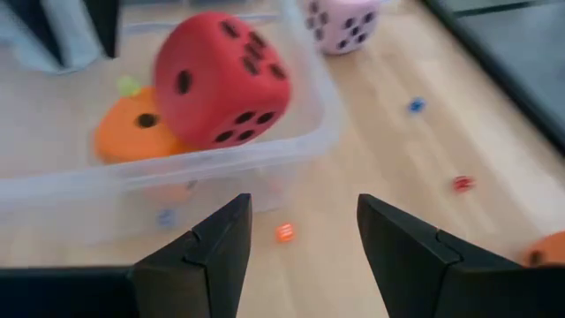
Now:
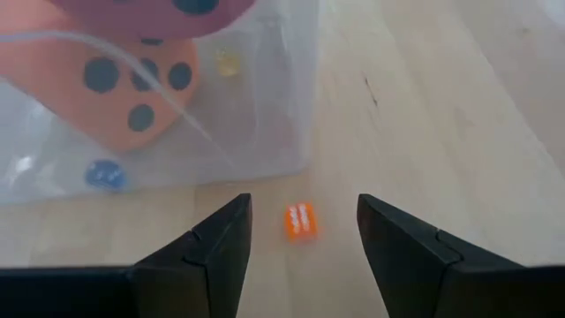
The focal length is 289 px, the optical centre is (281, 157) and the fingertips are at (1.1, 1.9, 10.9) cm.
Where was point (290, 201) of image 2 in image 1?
[277, 224]
